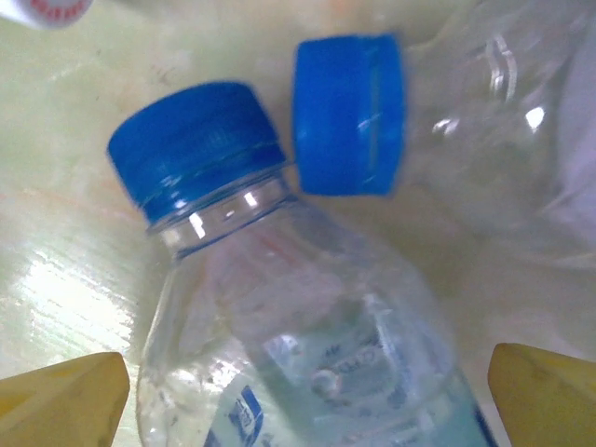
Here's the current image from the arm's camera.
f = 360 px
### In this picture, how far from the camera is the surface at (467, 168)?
In camera coordinates, the surface at (467, 168) has a depth of 10.0 cm.

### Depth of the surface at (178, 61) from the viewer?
The distance between the lens and the surface at (178, 61) is 9.7 cm.

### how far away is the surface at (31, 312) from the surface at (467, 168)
The actual distance between the surface at (467, 168) and the surface at (31, 312) is close to 13.5 cm.

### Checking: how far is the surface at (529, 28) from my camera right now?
From the viewpoint of this photo, the surface at (529, 28) is 9.5 cm away.

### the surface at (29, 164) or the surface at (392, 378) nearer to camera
Between the surface at (29, 164) and the surface at (392, 378), the one more in the foreground is the surface at (392, 378).

